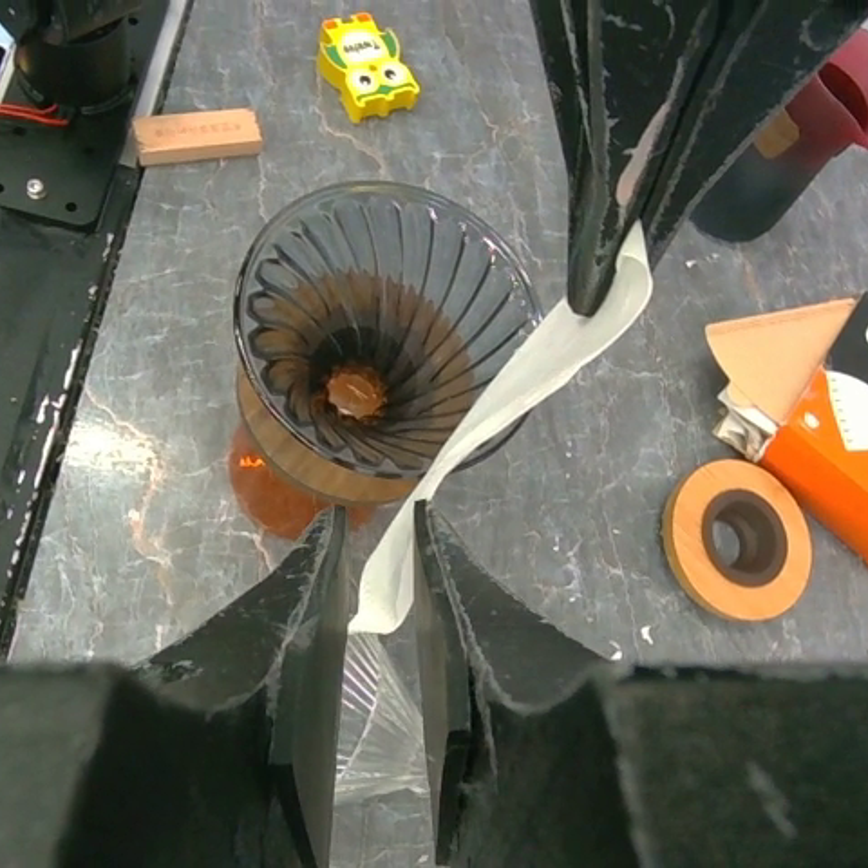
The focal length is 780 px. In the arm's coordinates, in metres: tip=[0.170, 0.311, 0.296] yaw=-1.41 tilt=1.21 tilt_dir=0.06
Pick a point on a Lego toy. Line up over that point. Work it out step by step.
Lego toy: pixel (362, 67)
Spot straight below the gripper: (242, 629)
Gap right in the image: about 0.056 m
Gap up in the image: about 0.361 m
Image right, in the arm's axes = (cos(yaw), sin(yaw)) = (cos(-1.41), sin(-1.41)) = (0.160, -0.987)
Image up, in the arm's axes = (-sin(yaw), cos(yaw)) = (0.987, 0.160)
Move = gap right * image right + gap up * image up = 0.056 * (0.160, -0.987) + 0.361 * (0.987, 0.160) = (0.365, 0.002) m
Target = tip + move = (0.170, 0.311) + (0.365, 0.002) = (0.535, 0.313) m
Length of the move = sqrt(0.365^2 + 0.002^2) = 0.365 m
Lined up to begin with (within 0.02 m)? 0.365 >= 0.02, so no
